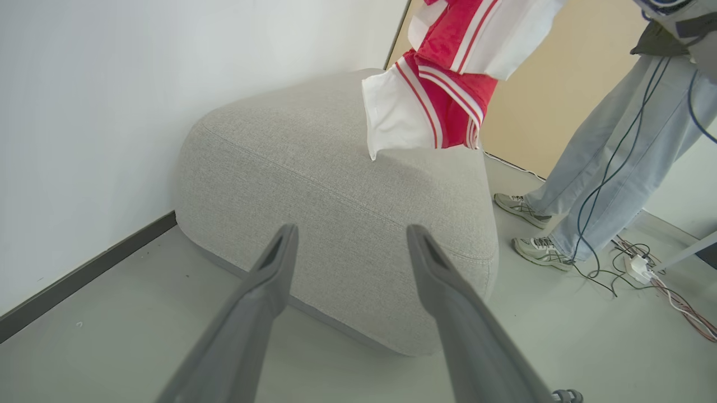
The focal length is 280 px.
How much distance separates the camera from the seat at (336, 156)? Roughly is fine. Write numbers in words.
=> Forty-one centimetres
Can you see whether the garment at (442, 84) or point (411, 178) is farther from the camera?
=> Point (411, 178)
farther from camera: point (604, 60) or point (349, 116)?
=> Point (604, 60)
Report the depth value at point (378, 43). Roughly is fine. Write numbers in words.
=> One hundred thirty-five centimetres
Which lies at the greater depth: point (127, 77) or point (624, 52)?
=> Point (624, 52)
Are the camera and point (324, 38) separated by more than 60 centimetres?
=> Yes
